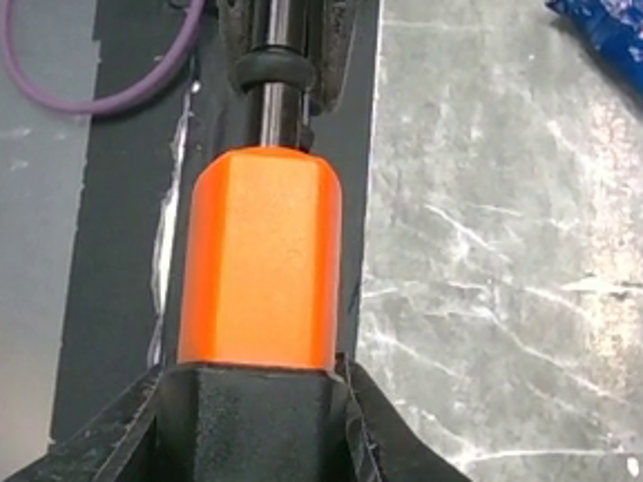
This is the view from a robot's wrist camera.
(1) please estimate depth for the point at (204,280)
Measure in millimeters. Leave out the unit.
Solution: 102
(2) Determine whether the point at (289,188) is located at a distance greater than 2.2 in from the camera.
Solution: Yes.
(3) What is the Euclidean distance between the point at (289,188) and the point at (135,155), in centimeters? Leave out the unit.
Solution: 39.6
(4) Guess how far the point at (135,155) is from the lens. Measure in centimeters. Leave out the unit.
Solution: 48.5
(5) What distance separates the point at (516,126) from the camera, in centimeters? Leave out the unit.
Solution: 46.2
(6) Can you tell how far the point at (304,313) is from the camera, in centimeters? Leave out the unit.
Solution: 10.1
